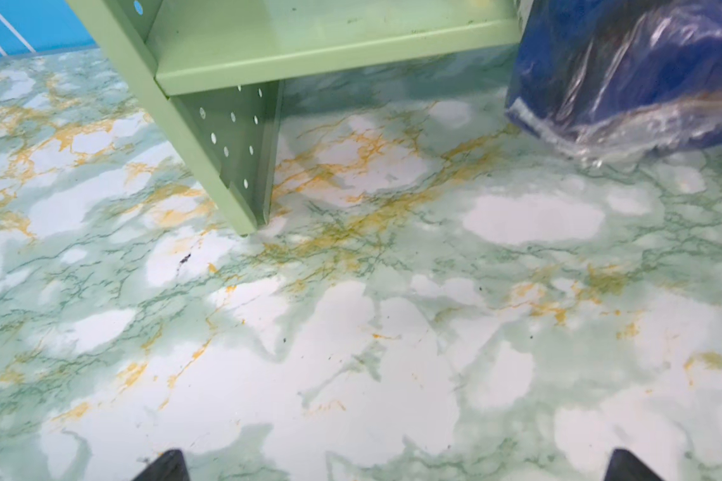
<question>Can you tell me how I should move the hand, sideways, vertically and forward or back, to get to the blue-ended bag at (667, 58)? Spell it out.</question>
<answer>seven centimetres right, eight centimetres up, five centimetres forward</answer>
